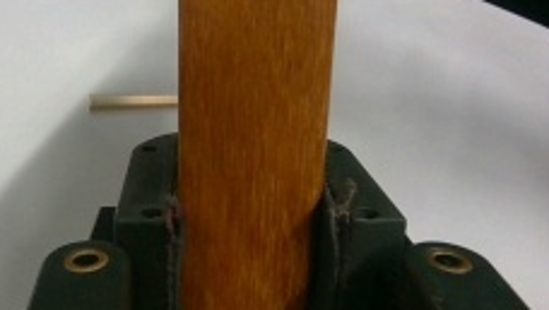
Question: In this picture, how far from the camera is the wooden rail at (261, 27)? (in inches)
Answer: Depth: 3.2 in.

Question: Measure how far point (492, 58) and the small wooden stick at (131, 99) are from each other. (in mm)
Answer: The distance is about 262 mm.

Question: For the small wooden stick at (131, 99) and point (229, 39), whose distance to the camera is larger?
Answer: The small wooden stick at (131, 99) is deeper.

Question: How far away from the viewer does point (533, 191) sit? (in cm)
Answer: Somewhere near 32.6 cm.

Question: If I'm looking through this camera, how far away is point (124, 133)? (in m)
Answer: Point (124, 133) sits about 0.270 m away.

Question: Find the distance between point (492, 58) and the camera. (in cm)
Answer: The depth is 40.1 cm.

